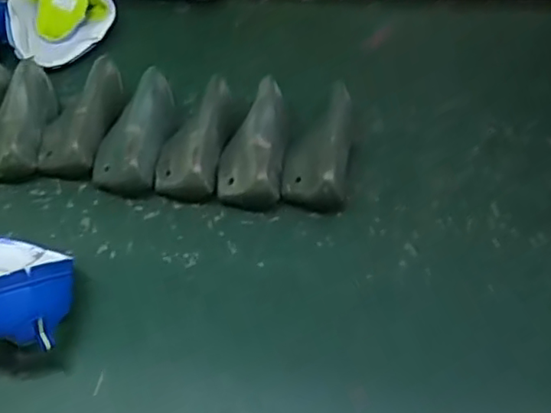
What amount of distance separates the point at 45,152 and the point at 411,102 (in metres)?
0.496

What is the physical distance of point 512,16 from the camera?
0.868 m

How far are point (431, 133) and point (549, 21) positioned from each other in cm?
26.6

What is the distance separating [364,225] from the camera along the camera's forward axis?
721 millimetres

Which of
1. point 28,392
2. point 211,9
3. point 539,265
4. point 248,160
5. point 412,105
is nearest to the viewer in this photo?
point 28,392

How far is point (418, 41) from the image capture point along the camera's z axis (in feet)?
2.910

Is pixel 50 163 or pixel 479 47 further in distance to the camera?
pixel 479 47

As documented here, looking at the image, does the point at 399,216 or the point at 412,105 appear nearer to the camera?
the point at 399,216

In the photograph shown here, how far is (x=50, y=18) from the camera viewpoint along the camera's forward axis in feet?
3.188

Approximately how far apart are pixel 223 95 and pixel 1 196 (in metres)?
0.314

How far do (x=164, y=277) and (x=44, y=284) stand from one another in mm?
130

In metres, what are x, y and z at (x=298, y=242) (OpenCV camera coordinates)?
(0.027, 0.042, 0.708)

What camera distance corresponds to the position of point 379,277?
670 mm

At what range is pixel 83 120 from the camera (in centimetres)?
77.7

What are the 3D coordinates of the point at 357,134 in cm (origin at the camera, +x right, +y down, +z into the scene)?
(11.5, -10.0, 84.9)

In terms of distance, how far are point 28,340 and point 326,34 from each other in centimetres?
62.5

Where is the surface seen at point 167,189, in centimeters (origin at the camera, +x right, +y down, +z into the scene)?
(-13.5, -2.1, 75.8)

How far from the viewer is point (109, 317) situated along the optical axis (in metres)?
0.643

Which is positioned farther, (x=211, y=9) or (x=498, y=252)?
(x=211, y=9)

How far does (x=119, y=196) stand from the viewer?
765mm

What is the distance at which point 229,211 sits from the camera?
74.4 cm

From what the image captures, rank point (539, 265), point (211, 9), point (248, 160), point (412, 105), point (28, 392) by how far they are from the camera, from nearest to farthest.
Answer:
1. point (28, 392)
2. point (539, 265)
3. point (248, 160)
4. point (412, 105)
5. point (211, 9)

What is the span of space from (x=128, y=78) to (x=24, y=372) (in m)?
0.481
